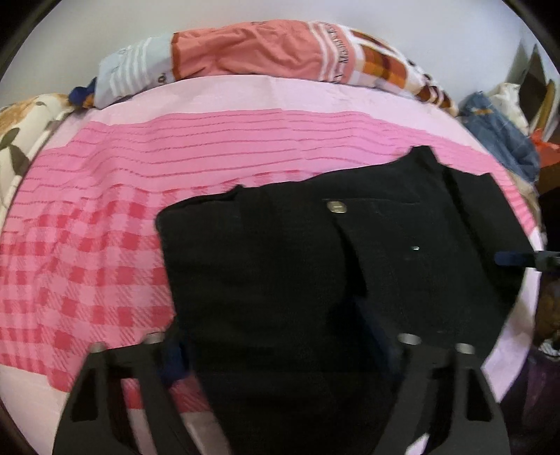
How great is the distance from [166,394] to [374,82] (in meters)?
0.585

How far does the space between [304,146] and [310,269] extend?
0.504 feet

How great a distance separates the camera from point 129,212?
0.134 metres

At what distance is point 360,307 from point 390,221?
2.99 inches

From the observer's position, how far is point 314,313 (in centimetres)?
9.6

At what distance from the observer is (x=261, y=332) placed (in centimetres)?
8.5

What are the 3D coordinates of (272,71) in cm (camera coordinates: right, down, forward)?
(-1.5, -30.4, 31.1)

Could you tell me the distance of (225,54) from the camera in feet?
0.903

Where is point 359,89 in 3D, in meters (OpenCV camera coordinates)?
(0.172, -0.322, 0.368)

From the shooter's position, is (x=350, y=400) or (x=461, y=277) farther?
(x=461, y=277)

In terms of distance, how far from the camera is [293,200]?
0.413 feet

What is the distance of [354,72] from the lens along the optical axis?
341mm

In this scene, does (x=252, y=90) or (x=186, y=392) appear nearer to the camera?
(x=186, y=392)

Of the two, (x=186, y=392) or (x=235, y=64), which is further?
(x=235, y=64)

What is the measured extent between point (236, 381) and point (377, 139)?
0.298 metres

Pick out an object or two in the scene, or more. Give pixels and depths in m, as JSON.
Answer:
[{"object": "pink bedsheet", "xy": [140, 168], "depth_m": 0.163}]

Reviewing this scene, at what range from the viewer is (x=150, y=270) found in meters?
0.120

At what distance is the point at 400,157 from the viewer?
0.730 feet
